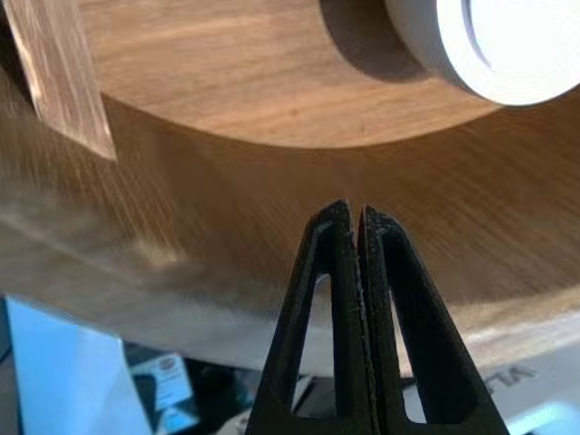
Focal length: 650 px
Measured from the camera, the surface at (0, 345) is 0.53 metres away.
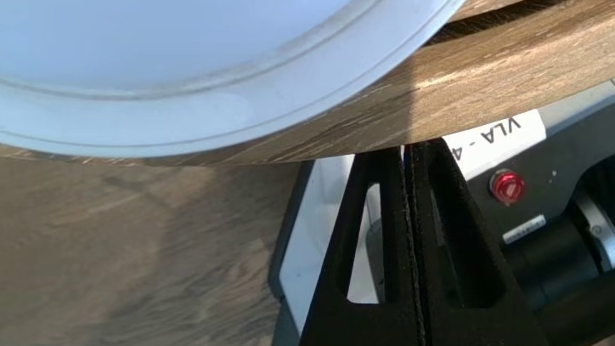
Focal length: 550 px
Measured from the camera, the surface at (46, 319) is 0.85 metres away.
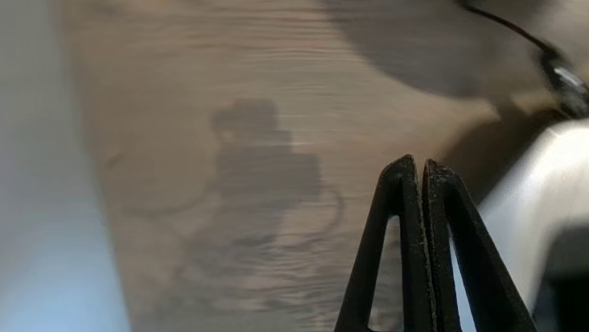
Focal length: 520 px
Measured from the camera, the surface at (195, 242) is 0.84 metres away.
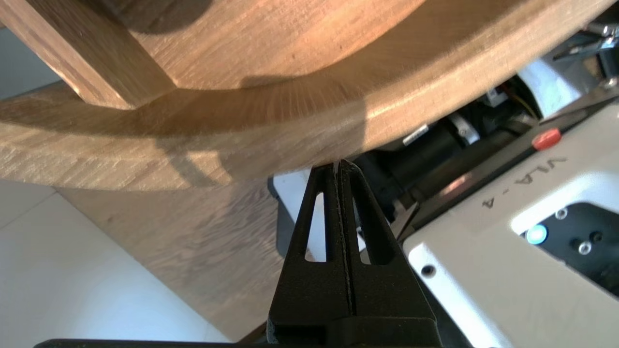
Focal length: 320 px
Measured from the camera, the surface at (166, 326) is 0.84 metres away.
